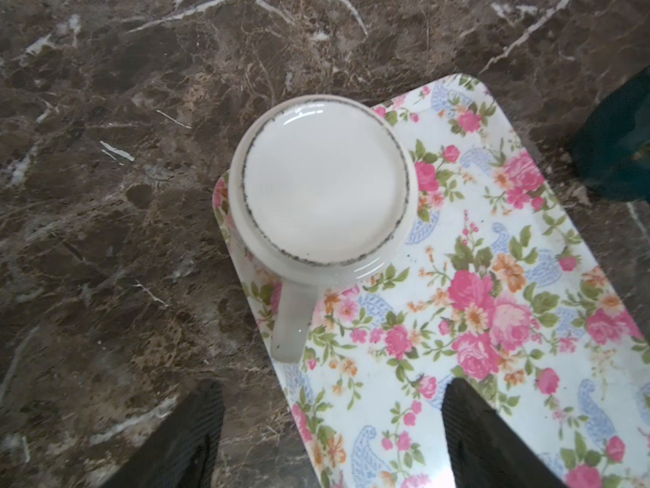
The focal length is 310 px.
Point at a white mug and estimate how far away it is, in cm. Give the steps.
Pixel: (325, 181)
Endpoints: (244, 244), (417, 196)
Apparent size = √((417 − 244)² + (244 − 196)²) = 180 px
Physical size ≈ 7.5 cm
Depth = focal length × physical size / apparent size = 310 × 7.5 / 180 = 12.9 cm
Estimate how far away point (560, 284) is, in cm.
21.2
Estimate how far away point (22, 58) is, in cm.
21.8
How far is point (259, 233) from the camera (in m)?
0.120
